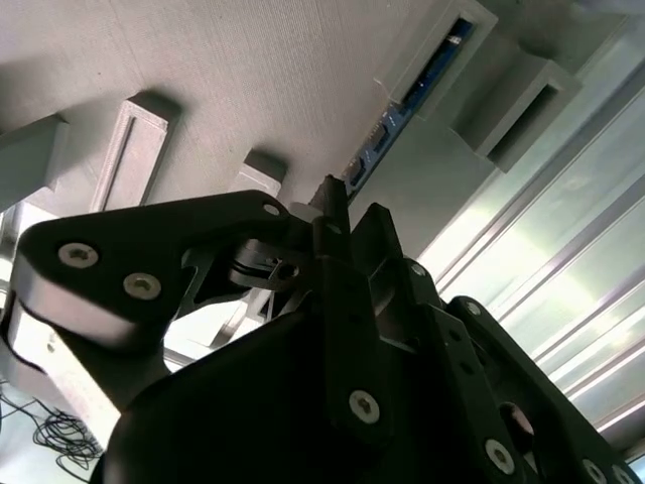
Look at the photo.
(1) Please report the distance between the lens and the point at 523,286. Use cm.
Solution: Estimated at 19.9cm.
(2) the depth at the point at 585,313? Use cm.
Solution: It's about 20.6cm away.
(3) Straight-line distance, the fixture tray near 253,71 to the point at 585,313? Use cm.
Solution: 20.0cm or so.
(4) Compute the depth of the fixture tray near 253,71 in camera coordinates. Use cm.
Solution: Roughly 14.5cm from the viewpoint.
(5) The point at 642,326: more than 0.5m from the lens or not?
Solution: No.
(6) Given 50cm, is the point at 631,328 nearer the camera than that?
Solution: Yes.
